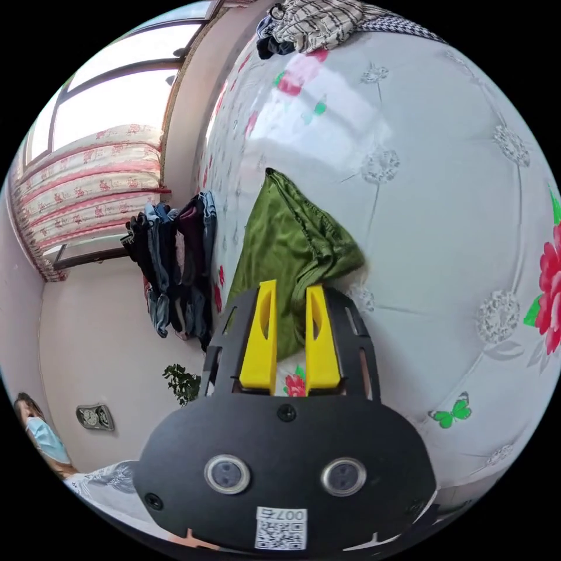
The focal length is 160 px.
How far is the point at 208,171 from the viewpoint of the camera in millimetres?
645

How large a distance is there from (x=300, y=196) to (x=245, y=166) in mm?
210

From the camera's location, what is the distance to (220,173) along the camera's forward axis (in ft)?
1.461

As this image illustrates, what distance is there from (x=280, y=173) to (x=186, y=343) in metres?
1.748

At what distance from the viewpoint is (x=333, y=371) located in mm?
62

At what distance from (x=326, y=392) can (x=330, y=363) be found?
0.013m

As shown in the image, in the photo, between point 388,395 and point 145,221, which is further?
point 145,221

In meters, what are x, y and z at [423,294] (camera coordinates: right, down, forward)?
(0.089, 0.005, 0.078)

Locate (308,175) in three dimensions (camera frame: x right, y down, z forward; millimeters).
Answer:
(28, -114, 145)

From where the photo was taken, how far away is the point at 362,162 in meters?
0.096

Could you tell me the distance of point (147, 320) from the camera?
1.354 metres

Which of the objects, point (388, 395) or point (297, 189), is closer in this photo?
point (388, 395)

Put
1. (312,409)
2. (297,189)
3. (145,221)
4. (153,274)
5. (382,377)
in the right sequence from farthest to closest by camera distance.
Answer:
(153,274) > (145,221) > (297,189) > (382,377) > (312,409)

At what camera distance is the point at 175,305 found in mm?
730

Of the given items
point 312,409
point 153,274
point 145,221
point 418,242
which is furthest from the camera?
point 153,274

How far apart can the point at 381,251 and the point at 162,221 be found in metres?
0.647

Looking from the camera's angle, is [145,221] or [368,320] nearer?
[368,320]

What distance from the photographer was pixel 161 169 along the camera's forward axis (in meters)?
0.939

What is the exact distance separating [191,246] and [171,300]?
1.045 feet

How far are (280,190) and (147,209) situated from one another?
643 millimetres

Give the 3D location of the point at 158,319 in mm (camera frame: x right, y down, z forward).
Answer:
(-612, 165, 668)

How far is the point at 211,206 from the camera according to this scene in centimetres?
51.6

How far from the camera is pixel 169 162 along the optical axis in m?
0.931
